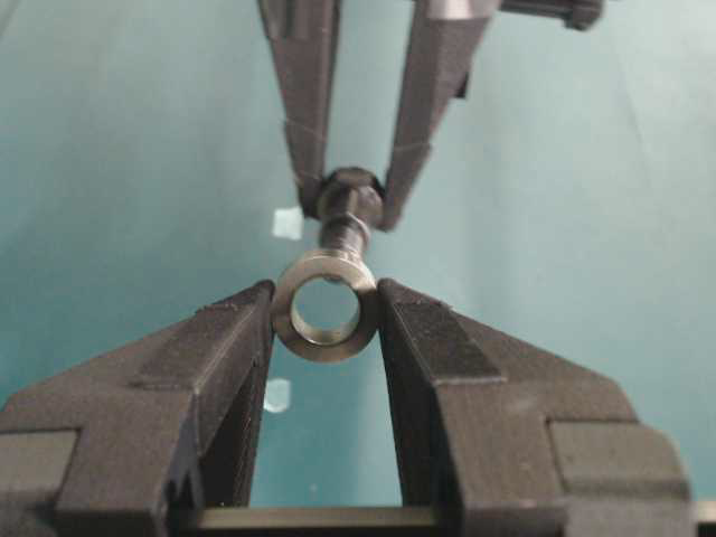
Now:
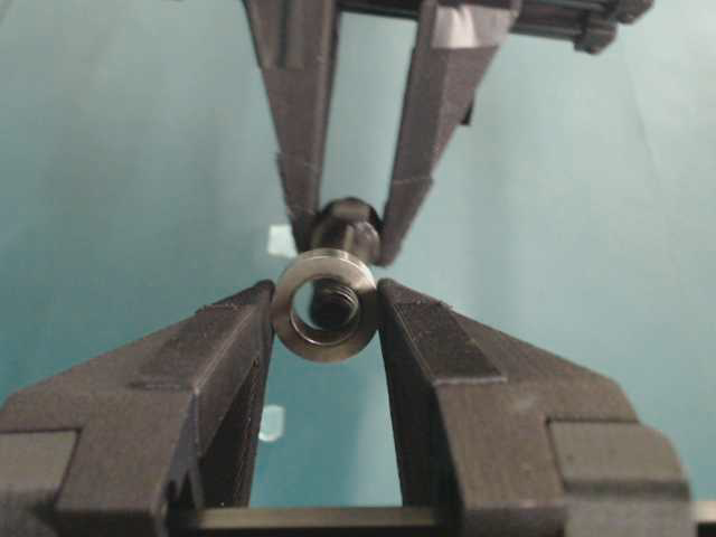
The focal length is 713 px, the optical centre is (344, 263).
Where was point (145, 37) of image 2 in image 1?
[153, 25]
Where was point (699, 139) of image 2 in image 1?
[691, 130]
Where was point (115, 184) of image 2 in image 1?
[125, 166]
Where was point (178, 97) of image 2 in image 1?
[185, 84]
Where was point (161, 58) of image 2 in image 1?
[168, 46]
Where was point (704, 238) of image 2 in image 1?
[694, 225]
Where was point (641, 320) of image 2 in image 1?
[633, 302]
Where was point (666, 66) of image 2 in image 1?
[659, 59]
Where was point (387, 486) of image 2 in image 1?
[389, 455]
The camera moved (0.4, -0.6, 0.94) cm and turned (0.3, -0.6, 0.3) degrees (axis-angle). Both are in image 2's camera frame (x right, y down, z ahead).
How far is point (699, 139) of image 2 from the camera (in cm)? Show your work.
Same point in image 1: (691, 130)
Lens distortion: small
With the camera's turn undone = (691, 130) rotated by (-0.3, 0.6, -0.3) degrees = (699, 131)
Disparity in y = 131 - 139 = -8 px, too small to triangulate
Depth ~ 37.1 cm
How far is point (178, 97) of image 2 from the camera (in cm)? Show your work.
Same point in image 1: (185, 84)
Lens distortion: small
With the camera's turn undone = (185, 84) rotated by (-0.3, 0.6, -0.3) degrees = (192, 89)
Disparity in x = 192 - 178 = 14 px
Pixels from centre = 192 - 344 = -152 px
Depth = (focal length * move right - pixels from centre * move ahead) / disparity = (713 * 0.4 - (-152) * 0.94) / 14 = (285.2 - (-142.88)) / 14 = 428.08 / 14 = 30.6 cm
